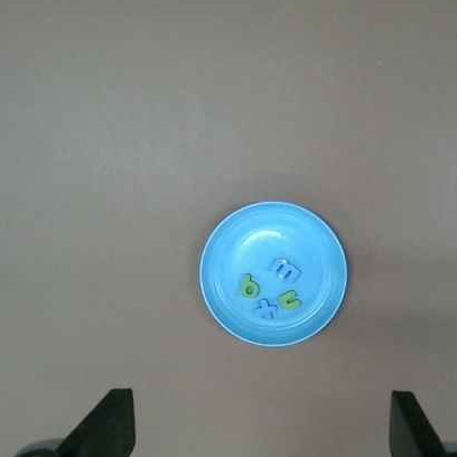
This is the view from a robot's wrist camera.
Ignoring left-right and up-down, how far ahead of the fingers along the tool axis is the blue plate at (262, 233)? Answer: 44.6 centimeters
